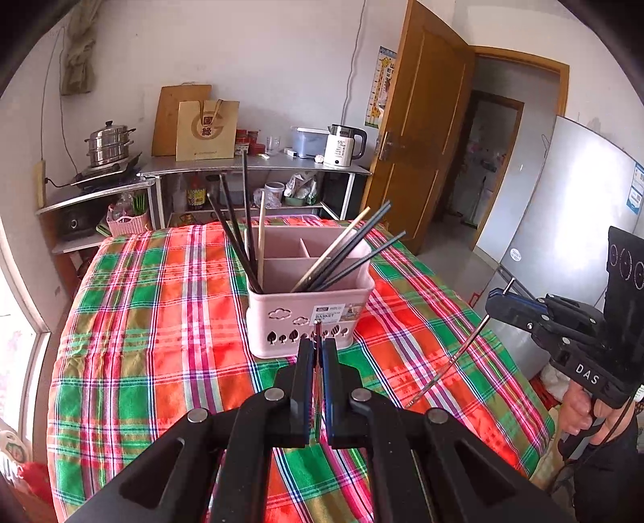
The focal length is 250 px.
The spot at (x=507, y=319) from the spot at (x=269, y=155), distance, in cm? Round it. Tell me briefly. The distance from the spot at (x=507, y=319) to the spot at (x=269, y=155) is 142 centimetres.
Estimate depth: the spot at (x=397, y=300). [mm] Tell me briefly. Seen from the camera, the spot at (x=397, y=300) lies at a depth of 449 millimetres.
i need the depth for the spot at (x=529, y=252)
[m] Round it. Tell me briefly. From where the picture was taken, the spot at (x=529, y=252) is about 0.75 metres away.
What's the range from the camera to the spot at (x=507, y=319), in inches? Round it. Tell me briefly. The distance between the lens and the spot at (x=507, y=319) is 5 inches.
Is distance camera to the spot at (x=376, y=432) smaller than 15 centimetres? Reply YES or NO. YES.
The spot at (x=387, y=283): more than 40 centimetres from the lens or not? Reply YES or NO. YES.
